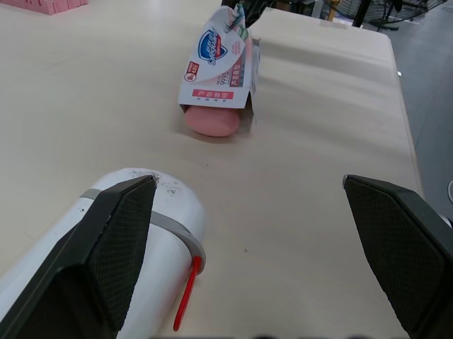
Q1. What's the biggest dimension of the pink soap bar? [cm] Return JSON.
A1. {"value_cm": 4.5}

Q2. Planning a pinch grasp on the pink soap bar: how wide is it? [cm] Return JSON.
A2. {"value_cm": 2.4}

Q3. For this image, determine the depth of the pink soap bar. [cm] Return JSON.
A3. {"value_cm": 22.9}

